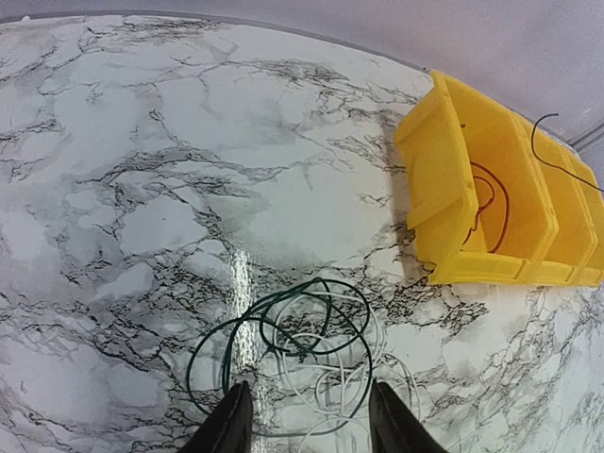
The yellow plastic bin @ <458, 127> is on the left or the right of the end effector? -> Confirmed: right.
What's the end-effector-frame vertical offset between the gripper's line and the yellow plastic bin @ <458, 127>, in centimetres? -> Looks like 7.0 centimetres up.
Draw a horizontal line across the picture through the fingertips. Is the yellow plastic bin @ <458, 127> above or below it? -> In the picture, the yellow plastic bin @ <458, 127> is above the fingertips.
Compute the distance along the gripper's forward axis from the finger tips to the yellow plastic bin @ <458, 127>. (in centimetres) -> 17.0 centimetres ahead.
